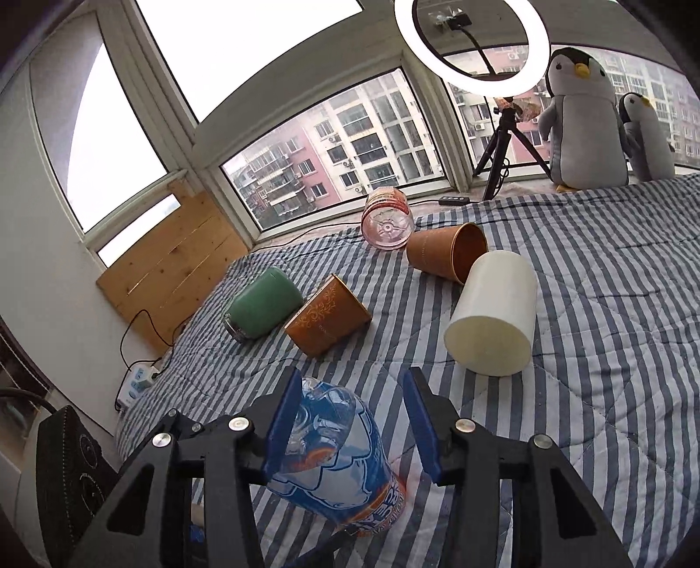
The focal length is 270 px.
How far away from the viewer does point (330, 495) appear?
10.5 cm

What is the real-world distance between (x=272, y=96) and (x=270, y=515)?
29.84 inches

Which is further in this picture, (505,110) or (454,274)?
(505,110)

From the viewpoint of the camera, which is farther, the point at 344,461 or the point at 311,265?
the point at 311,265

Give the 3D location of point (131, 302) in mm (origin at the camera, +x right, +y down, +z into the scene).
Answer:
(-559, -2, 519)

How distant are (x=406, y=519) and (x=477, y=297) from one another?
176mm

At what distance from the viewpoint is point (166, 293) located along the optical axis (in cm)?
61.2

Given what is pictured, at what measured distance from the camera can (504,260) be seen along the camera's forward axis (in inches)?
8.16

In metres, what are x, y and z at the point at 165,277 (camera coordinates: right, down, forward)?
(-0.510, -0.072, 0.610)

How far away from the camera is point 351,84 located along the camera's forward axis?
1.486 feet

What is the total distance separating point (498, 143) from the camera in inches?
14.11

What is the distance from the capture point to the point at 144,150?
1.925 ft

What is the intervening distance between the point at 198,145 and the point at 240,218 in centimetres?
30.0

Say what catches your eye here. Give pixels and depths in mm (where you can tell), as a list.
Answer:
- ring light tripod (503, 144)
- cup (337, 463): 106 mm

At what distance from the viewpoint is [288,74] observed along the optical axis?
0.433 metres

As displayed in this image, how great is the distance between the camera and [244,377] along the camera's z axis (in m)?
0.352

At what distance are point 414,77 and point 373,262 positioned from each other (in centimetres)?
40.1
